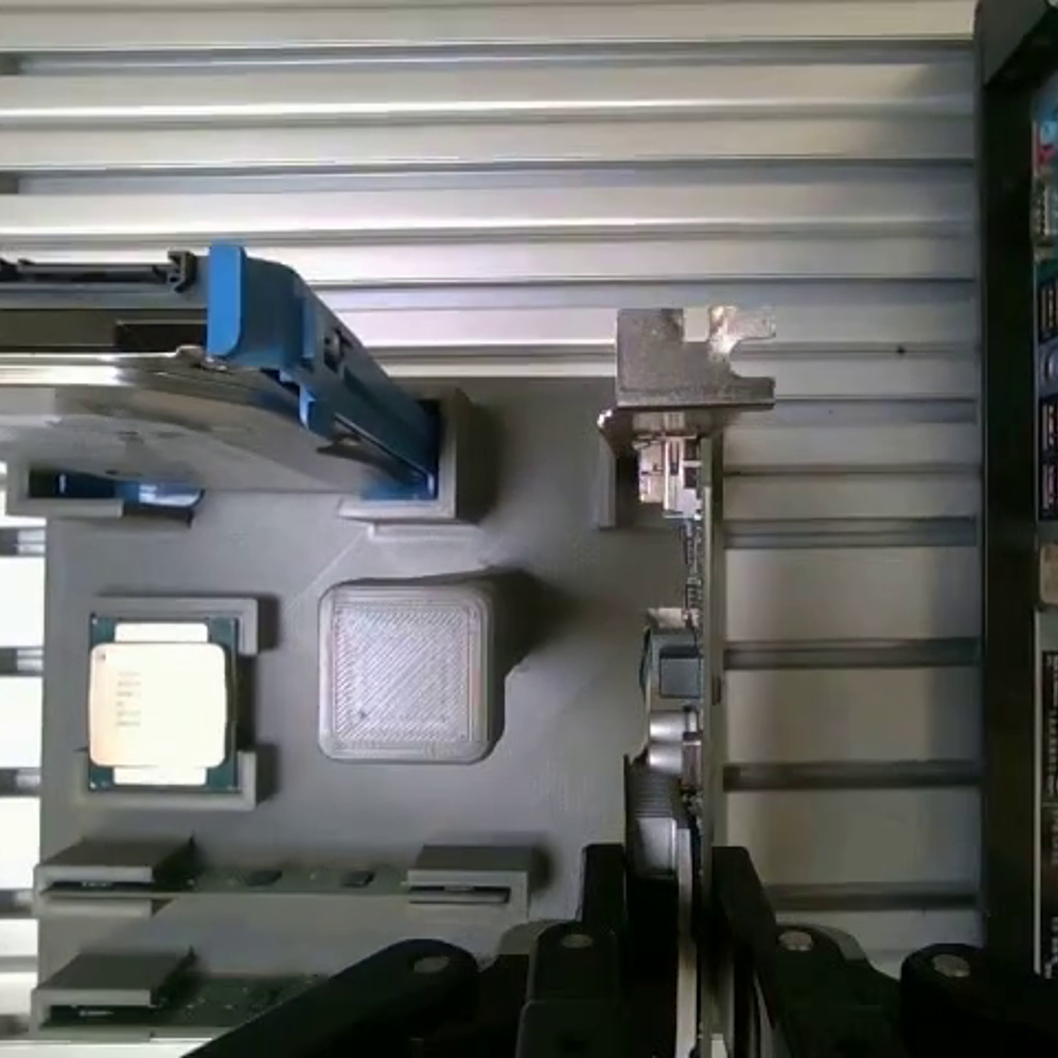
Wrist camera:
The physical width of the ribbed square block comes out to 3 cm.
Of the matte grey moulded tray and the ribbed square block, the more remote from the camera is the matte grey moulded tray.
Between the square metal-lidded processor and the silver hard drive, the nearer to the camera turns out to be the silver hard drive.
